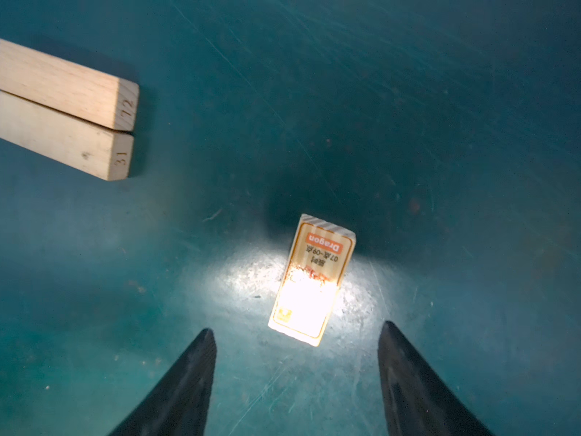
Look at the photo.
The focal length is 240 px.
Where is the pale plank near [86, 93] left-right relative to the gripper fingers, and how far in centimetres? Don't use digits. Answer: left: ten centimetres
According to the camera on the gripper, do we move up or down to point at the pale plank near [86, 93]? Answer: up
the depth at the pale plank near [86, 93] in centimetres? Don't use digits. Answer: thirteen centimetres
